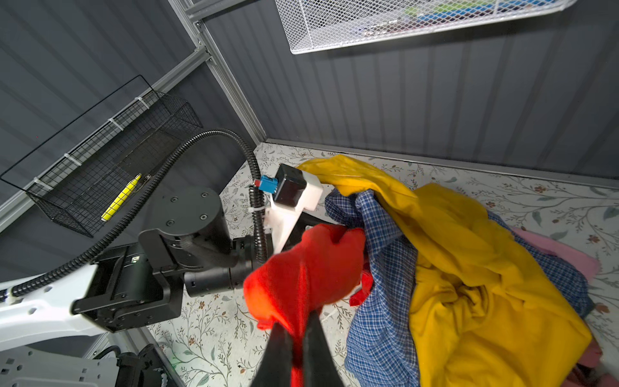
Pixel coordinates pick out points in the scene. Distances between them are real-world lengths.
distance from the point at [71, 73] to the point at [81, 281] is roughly 54.6 cm
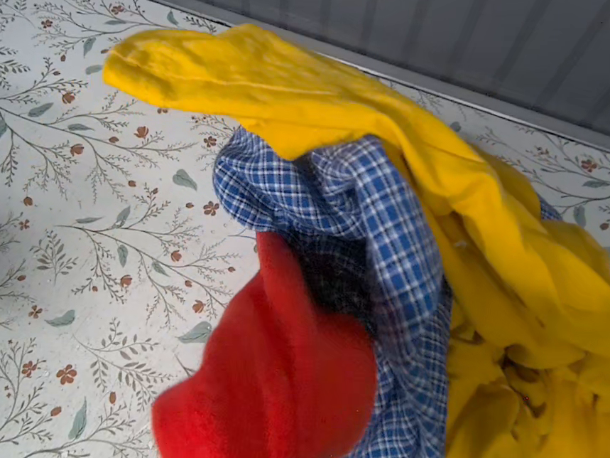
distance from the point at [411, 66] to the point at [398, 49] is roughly 2.9 cm
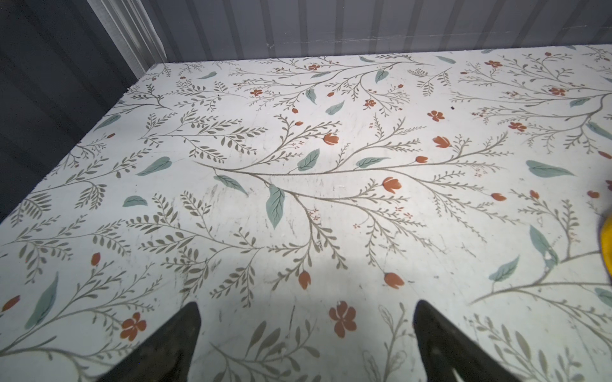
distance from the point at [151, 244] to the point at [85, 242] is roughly 5.6 cm
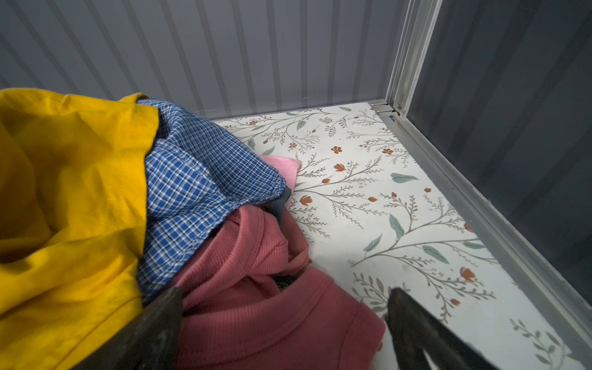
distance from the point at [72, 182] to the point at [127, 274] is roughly 7.2 cm
